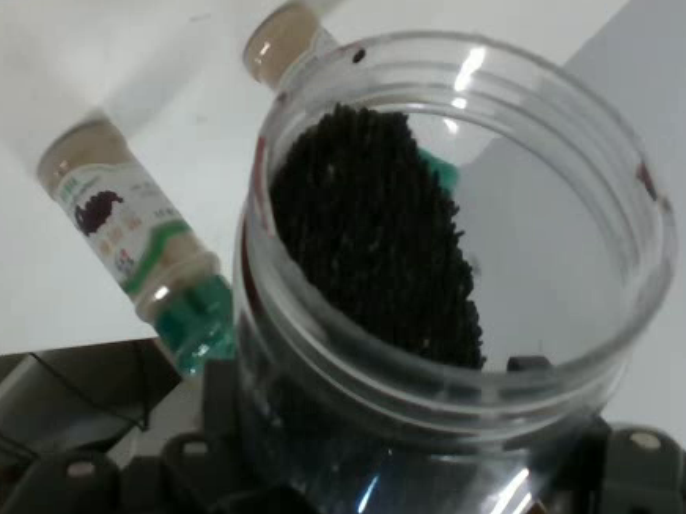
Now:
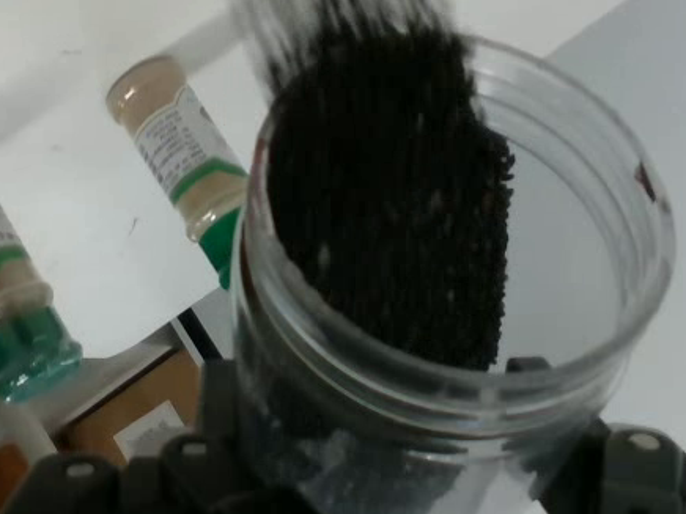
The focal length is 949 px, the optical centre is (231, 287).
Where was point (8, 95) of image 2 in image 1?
[146, 73]
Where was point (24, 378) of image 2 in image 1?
[204, 347]
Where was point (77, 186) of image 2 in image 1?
[229, 153]
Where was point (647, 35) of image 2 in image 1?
out of view
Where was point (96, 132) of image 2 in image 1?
[238, 95]
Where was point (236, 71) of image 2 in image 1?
[371, 4]
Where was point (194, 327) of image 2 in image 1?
hidden
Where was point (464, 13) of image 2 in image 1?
out of view
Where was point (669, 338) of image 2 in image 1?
out of view
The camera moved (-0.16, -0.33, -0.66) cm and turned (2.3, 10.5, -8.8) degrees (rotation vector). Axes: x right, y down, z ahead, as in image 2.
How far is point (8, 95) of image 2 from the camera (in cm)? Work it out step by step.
Same point in image 1: (146, 73)
Lens distortion: small
With the camera's turn undone = (146, 73) rotated by (-2.3, -10.5, 8.8) degrees = (0, 83)
Shift in y = 83 - 95 = -12 px
Pixels from centre = 83 - 287 = -204 px
Depth = (focal length * move down - pixels from centre * move ahead) / shift = (949 * (-0.33) - (-204) * (-0.66)) / (-12) = (-313.17 - 134.64) / (-12) = -447.81 / (-12) = 37.3 cm
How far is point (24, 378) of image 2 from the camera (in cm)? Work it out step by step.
Same point in image 1: (204, 347)
Lens distortion: small
With the camera's turn undone = (204, 347) rotated by (-2.3, -10.5, 8.8) degrees = (15, 369)
Shift in x = 15 - 24 = -9 px, too small to triangulate
Estimated depth ~ 34.1 cm
